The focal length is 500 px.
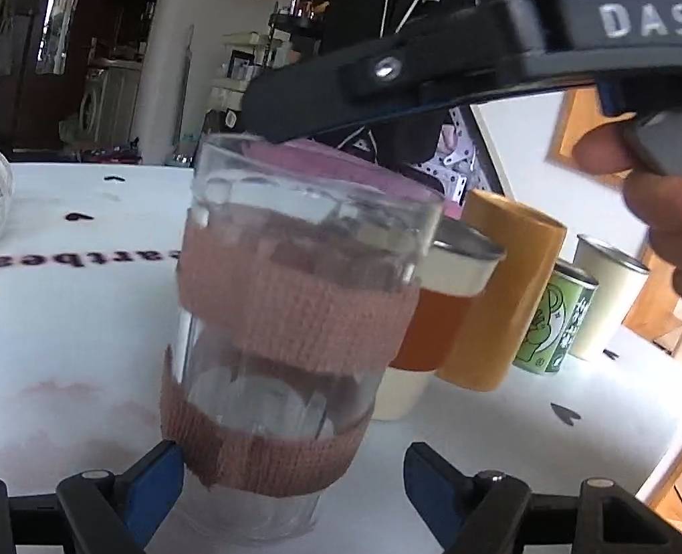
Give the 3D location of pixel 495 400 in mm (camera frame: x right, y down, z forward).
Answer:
(103, 79, 312)

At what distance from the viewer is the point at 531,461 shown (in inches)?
10.03

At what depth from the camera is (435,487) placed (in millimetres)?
109

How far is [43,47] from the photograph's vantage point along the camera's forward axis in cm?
338.0

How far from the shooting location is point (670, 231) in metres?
0.147

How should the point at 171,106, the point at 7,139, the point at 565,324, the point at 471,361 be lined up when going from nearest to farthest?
the point at 471,361, the point at 565,324, the point at 171,106, the point at 7,139

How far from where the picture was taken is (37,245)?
13.21 inches

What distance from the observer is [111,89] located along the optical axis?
124.17 inches

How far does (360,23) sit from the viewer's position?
112.9 centimetres

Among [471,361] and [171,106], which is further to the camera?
[171,106]

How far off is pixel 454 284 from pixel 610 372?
0.309 meters

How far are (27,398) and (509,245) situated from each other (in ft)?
0.882

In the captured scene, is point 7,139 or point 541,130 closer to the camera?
point 541,130

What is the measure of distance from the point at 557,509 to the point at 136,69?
3.305m

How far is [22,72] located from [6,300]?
4.321 m

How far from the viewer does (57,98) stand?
366.3 cm

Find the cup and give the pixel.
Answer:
[289, 342]

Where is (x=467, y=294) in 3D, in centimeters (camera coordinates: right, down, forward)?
(5.8, 0.7, 22.6)
